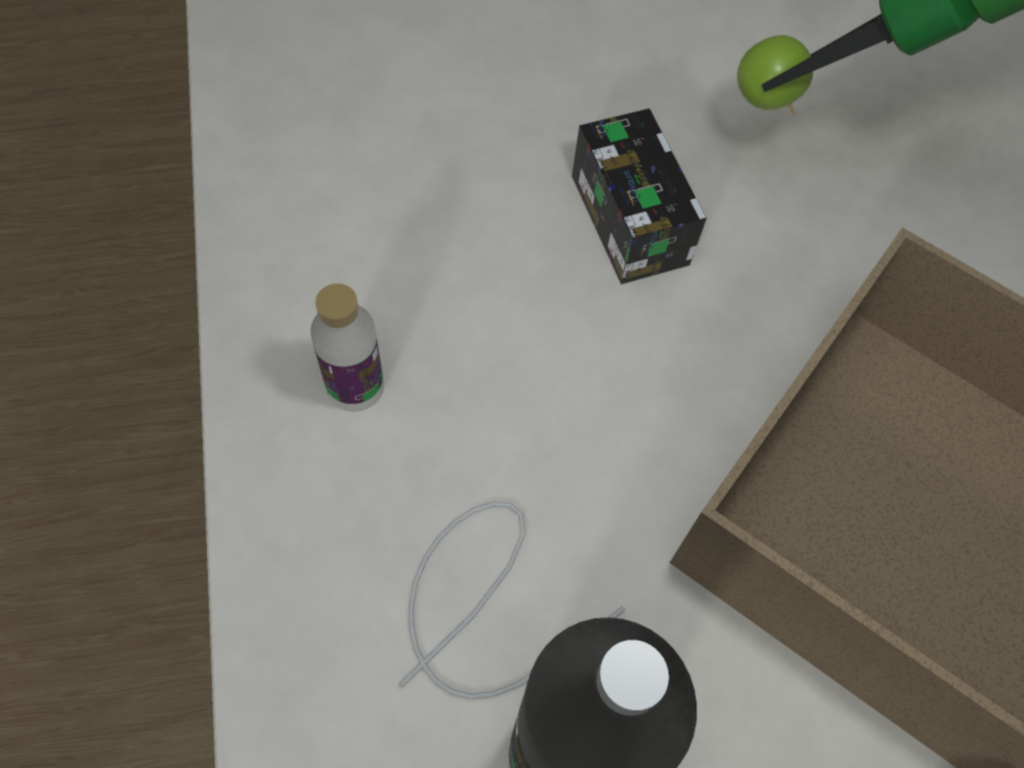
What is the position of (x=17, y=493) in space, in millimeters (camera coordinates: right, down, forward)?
(-812, 180, 1638)

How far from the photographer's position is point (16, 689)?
150.1cm

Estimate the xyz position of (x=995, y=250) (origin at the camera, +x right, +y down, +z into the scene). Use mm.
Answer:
(451, -125, 930)

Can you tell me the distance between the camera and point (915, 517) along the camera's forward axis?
805 millimetres

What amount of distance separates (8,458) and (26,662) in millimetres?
348

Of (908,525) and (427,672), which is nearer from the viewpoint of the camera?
(427,672)

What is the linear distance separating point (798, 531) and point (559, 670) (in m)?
0.369

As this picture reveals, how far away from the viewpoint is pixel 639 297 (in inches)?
35.11

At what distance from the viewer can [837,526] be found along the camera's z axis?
2.622ft

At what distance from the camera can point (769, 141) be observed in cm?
97.8

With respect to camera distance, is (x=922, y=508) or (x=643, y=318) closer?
(x=922, y=508)

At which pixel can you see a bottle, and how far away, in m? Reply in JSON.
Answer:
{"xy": [605, 701], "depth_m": 0.445}

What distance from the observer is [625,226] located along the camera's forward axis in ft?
2.759

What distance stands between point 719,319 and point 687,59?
308mm

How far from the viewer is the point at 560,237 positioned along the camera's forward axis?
917 millimetres

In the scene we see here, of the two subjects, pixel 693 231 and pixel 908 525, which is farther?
pixel 693 231

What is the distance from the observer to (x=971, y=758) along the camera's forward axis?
27.33 inches

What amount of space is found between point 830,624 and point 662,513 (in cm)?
16.7
